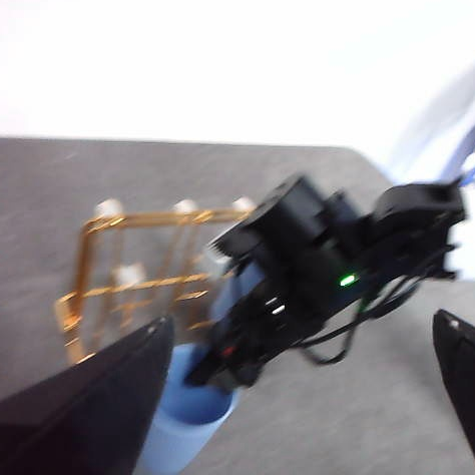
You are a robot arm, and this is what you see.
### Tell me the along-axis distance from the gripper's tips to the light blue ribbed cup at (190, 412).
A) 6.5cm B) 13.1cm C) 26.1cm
C)

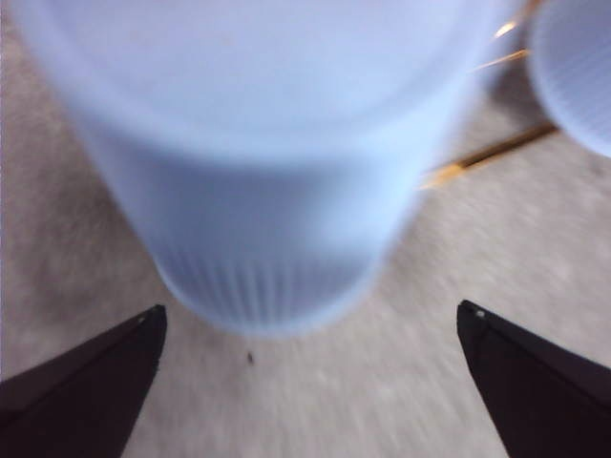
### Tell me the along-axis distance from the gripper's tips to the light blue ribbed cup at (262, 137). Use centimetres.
1.2cm

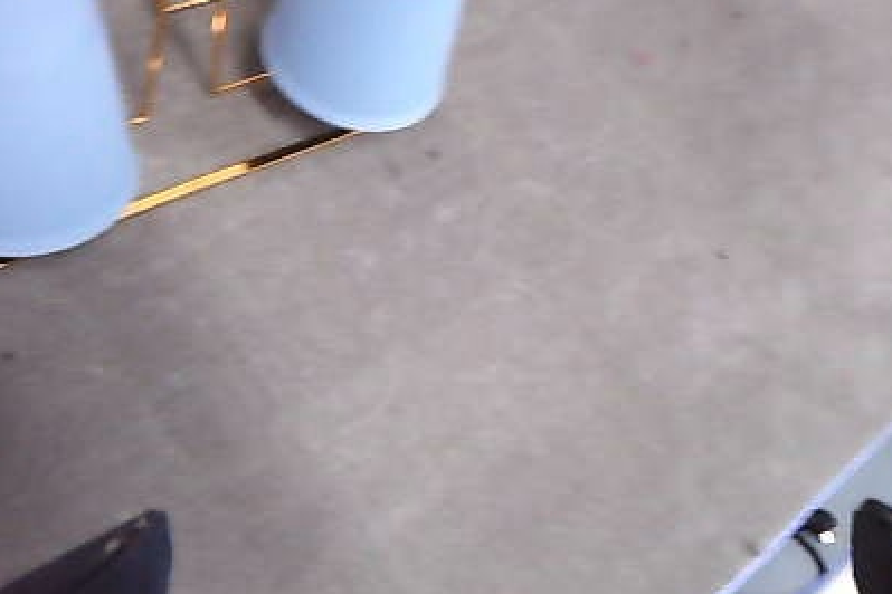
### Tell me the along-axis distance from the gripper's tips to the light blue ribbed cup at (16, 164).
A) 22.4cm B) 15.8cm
A)

